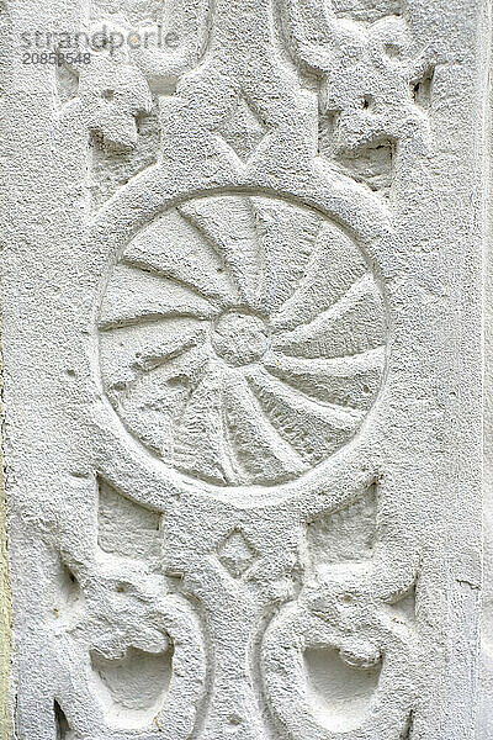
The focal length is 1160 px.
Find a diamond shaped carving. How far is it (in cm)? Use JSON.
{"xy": [243, 131], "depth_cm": 99.2}
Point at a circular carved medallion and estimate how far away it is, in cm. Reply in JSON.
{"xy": [242, 339], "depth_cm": 99.1}
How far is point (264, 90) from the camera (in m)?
0.986
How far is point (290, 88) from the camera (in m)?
0.986
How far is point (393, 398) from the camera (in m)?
0.985
